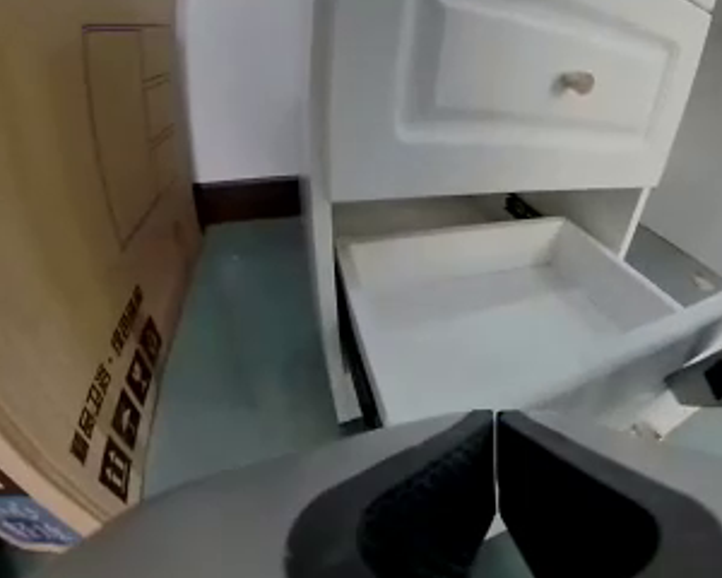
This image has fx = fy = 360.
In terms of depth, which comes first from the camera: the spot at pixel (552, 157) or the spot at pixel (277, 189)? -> spot at pixel (552, 157)
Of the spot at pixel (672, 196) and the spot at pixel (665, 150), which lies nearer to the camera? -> spot at pixel (665, 150)
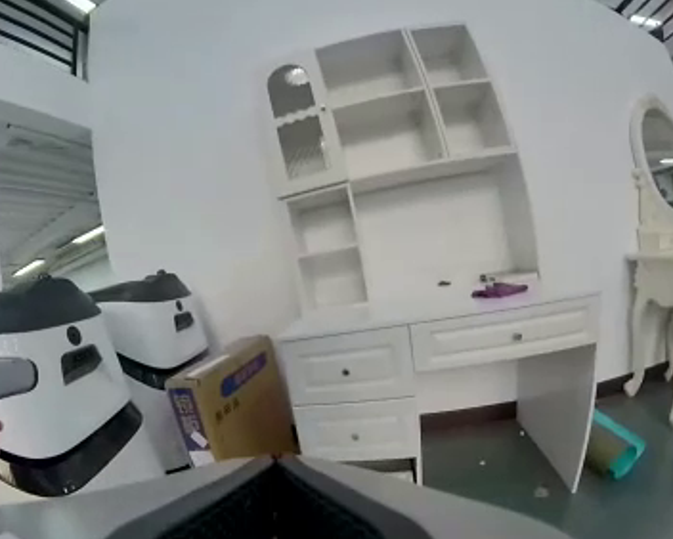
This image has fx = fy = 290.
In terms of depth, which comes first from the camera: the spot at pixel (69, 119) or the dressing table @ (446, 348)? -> dressing table @ (446, 348)
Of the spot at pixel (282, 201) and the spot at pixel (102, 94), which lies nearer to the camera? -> spot at pixel (282, 201)
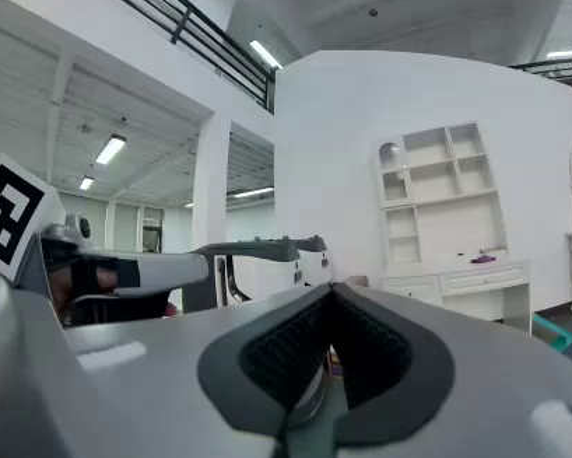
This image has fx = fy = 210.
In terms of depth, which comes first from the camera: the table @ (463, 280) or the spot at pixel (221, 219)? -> table @ (463, 280)
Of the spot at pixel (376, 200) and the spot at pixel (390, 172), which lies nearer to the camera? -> spot at pixel (390, 172)
